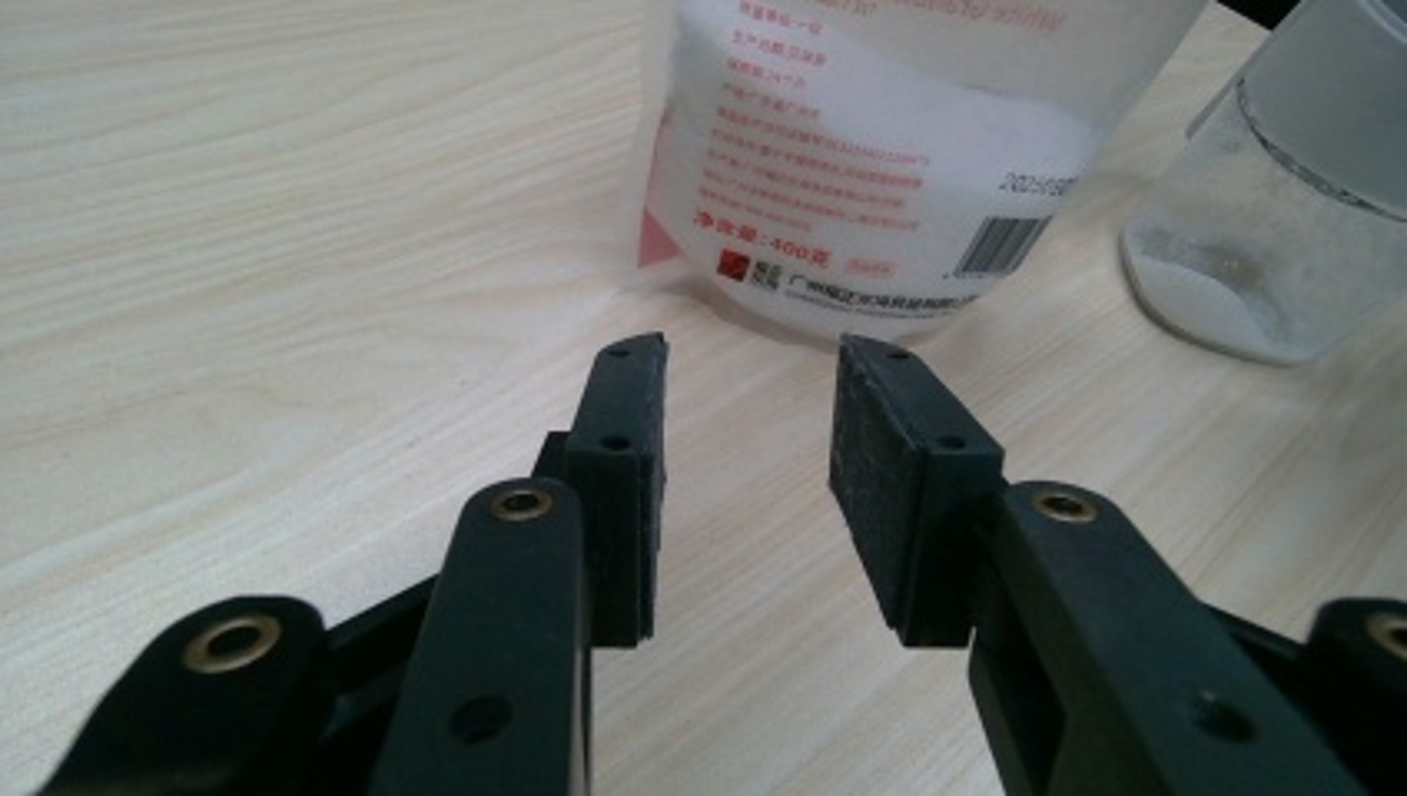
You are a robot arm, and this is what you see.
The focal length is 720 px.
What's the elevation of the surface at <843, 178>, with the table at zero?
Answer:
0.061m
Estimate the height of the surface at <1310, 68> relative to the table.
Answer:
0.081m
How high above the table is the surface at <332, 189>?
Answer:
0.000m
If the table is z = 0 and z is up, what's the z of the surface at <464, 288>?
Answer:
0.000m
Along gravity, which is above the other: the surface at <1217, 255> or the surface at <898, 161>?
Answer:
the surface at <898, 161>
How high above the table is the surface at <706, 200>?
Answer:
0.041m
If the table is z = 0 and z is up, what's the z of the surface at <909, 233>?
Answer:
0.050m
